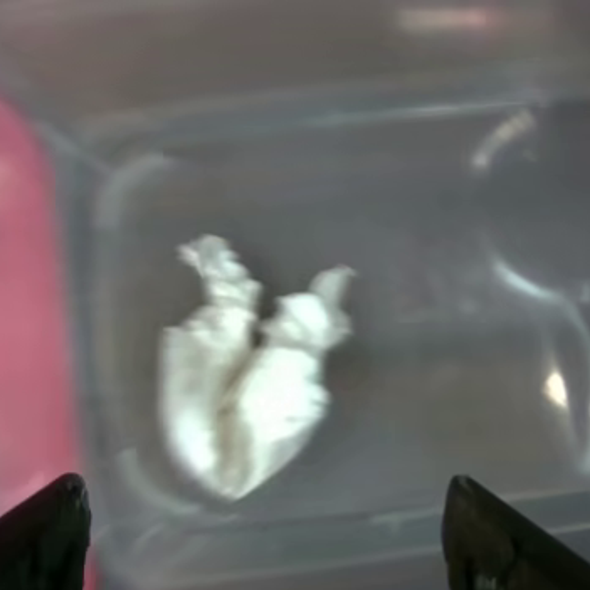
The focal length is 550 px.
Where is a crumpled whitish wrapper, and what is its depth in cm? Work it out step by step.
Position in the image: (246, 395)
Edge pixels: (160, 352), (328, 393)
Size in pixels = √((328 − 160)² + (393 − 352)²) = 173 px
True size ≈ 7.0 cm
Distance = focal length × true size ÷ size in pixels = 550 × 7.0 ÷ 173 = 22.3 cm
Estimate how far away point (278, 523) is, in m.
0.22
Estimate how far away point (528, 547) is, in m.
0.07
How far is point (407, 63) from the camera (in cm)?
23.3
